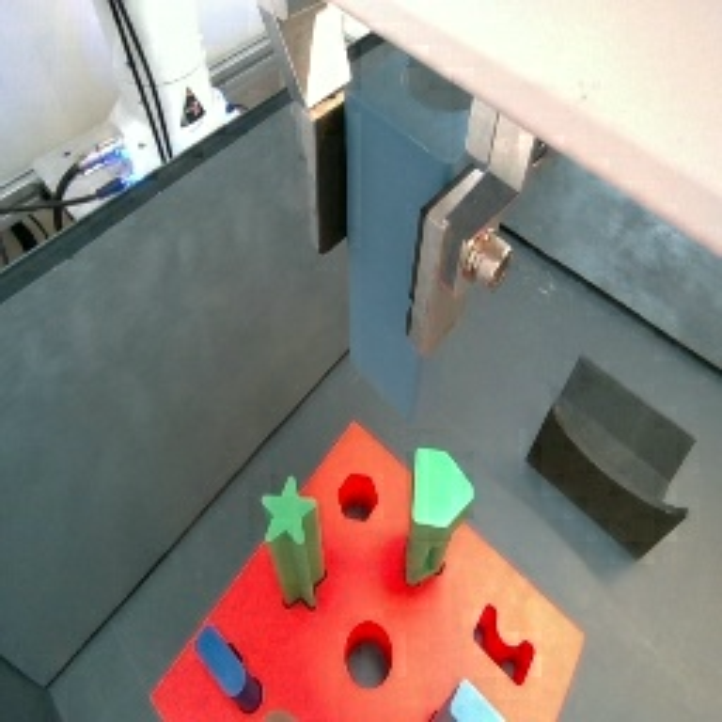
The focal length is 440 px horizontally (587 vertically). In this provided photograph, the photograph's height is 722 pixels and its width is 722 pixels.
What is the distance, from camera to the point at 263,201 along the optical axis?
45.7 cm

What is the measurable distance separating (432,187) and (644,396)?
488 millimetres

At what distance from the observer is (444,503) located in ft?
0.902

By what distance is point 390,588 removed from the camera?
1.147 feet

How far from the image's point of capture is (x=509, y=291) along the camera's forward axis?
1.873 ft

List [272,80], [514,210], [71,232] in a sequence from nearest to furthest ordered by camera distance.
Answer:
[71,232]
[514,210]
[272,80]

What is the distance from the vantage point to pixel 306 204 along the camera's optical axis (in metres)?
0.482

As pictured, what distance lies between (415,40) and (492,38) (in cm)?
1.3

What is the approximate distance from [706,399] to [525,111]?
56.5cm

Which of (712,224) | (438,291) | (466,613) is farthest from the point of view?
(466,613)

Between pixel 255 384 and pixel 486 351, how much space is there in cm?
27.1

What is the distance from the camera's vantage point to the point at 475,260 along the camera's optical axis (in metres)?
0.118

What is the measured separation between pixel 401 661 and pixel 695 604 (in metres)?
0.277

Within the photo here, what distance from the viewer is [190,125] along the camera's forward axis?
0.562m

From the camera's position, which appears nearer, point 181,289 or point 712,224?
point 712,224

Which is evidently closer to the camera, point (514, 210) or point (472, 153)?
point (472, 153)

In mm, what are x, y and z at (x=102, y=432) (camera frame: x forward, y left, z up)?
(380, 216, -45)

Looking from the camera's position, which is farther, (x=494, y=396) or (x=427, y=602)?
(x=494, y=396)

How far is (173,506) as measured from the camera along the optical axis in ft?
1.350

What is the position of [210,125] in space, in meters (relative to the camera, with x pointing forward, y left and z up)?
(0.578, 0.188, 0.236)

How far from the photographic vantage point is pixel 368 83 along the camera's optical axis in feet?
0.428

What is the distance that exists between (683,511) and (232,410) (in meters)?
0.402

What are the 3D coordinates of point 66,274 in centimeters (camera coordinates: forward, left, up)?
(36.5, 23.9, 5.6)
